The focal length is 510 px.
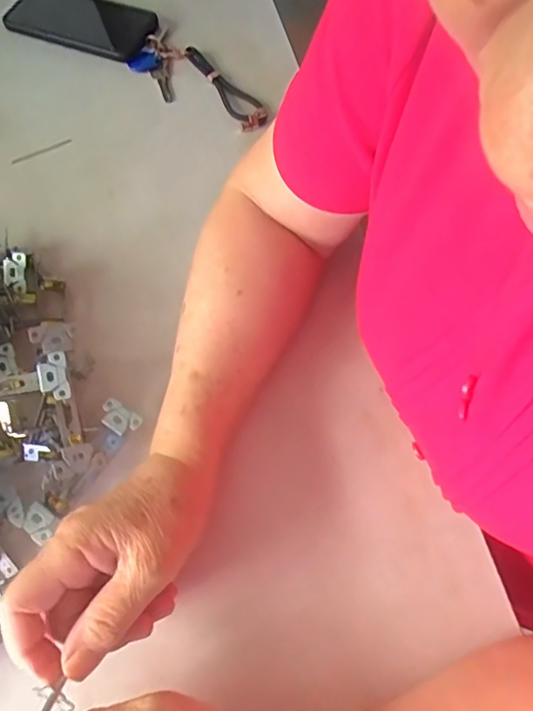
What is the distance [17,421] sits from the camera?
35.5 cm

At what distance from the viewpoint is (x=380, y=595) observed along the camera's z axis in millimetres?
352

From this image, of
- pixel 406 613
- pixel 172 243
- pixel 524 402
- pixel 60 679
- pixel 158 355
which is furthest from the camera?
pixel 172 243

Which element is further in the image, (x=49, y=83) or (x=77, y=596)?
(x=49, y=83)

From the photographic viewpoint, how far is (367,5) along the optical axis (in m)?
0.250

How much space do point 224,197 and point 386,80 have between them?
0.569 feet

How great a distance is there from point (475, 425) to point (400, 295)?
0.273 feet

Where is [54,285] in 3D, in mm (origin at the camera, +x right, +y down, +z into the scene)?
(-181, -60, 435)

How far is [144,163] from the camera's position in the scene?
51.4cm

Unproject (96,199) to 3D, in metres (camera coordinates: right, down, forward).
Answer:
(-0.162, -0.149, 0.486)

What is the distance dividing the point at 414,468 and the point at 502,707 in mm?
153

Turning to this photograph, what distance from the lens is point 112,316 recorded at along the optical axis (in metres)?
0.439

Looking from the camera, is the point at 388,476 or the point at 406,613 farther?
the point at 388,476

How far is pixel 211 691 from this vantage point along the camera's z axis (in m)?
0.327

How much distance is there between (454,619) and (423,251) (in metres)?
0.246

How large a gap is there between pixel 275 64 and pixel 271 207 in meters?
0.266

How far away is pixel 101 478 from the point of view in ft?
1.260

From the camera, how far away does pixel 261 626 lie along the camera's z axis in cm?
34.6

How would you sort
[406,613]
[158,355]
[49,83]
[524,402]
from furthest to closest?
[49,83] → [158,355] → [406,613] → [524,402]

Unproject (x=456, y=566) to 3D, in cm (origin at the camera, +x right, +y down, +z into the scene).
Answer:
(13.4, 14.9, 35.9)

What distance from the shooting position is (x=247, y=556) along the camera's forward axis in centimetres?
36.0

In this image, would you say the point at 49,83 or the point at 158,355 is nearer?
the point at 158,355

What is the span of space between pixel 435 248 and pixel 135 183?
1.134 feet
